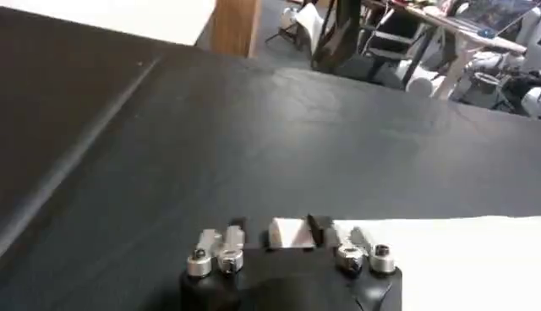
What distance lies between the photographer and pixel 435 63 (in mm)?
2764

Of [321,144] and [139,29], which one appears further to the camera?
[139,29]

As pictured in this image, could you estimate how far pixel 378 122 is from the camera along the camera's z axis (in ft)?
1.399

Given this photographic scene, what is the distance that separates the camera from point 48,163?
24.6 cm

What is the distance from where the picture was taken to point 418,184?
0.329m

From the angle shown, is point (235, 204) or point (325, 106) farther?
point (325, 106)

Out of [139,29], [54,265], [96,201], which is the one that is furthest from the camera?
[139,29]

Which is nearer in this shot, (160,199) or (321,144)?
(160,199)

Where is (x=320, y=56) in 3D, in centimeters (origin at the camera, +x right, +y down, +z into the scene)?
(33.0, -62.8, 175.8)

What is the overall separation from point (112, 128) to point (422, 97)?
0.530m

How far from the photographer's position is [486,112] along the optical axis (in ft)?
1.779

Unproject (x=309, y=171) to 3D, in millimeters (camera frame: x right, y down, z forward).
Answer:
(46, 17, 309)

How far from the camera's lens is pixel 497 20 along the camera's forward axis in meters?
1.534

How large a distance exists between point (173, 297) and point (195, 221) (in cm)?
6.2

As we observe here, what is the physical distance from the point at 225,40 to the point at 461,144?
2.836 ft

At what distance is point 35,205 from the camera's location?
214 mm

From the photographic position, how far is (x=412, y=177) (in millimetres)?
337

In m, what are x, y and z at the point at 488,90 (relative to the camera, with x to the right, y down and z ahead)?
(2.066, -0.617, 2.602)

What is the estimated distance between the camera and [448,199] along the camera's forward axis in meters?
0.318

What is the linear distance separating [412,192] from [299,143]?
14.1cm

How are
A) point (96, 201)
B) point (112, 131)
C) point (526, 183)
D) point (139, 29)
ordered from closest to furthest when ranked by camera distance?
point (96, 201), point (112, 131), point (526, 183), point (139, 29)

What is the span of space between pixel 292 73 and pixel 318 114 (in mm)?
130

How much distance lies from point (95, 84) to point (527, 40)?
89.47 inches
